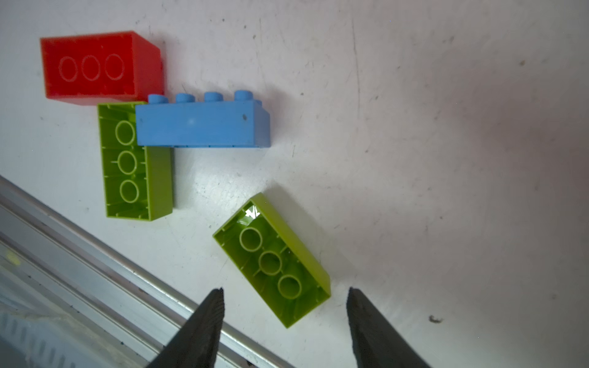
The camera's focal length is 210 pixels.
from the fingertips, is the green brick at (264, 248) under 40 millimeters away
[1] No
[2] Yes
2
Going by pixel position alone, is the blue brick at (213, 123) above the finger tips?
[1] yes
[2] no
1
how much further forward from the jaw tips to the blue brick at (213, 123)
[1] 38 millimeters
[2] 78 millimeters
1
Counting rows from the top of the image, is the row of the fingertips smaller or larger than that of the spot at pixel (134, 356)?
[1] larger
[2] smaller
2
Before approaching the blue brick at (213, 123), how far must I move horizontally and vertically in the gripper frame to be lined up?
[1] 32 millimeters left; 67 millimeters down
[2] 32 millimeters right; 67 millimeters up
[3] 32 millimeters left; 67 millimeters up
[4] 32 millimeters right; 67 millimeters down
3
